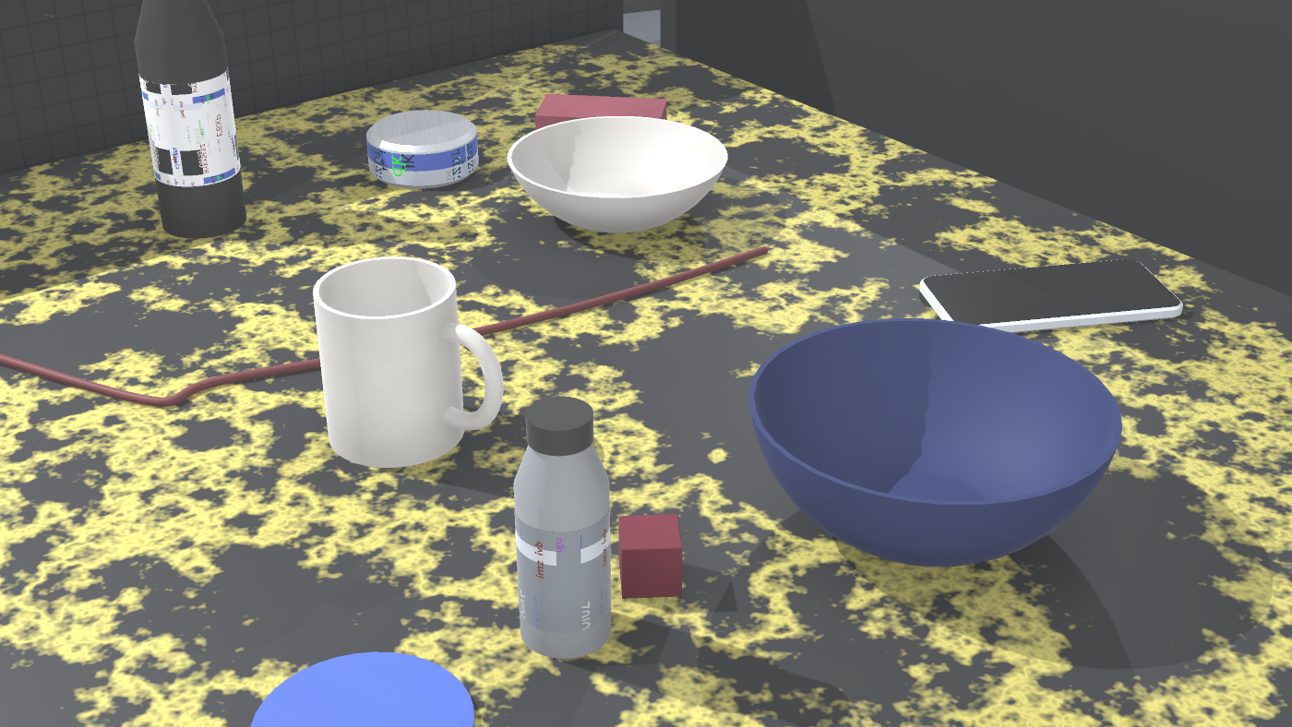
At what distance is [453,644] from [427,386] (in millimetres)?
172

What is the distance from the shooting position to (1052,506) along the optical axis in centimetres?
77.6

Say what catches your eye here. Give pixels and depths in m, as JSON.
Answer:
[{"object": "bowl", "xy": [932, 436], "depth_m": 0.918}]

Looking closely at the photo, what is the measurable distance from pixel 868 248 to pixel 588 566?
1.601 feet

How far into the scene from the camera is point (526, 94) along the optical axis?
4.757 ft

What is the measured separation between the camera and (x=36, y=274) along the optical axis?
113.4 centimetres

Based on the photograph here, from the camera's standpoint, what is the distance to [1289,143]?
115.3cm

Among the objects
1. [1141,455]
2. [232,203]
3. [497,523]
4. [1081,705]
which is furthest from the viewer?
[232,203]

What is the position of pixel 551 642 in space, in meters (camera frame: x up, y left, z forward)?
(-0.130, 0.044, 0.769)

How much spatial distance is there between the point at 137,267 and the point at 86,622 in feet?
1.326

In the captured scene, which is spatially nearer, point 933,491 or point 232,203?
point 933,491

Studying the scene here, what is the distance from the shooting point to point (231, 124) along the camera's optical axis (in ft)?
3.838

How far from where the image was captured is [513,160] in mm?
1201

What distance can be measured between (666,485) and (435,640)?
17.4cm

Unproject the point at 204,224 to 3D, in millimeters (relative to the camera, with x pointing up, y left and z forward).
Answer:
(99, 315, 1181)

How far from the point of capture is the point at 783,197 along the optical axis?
124.9cm

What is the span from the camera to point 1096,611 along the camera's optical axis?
0.804m

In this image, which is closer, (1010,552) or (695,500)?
(1010,552)
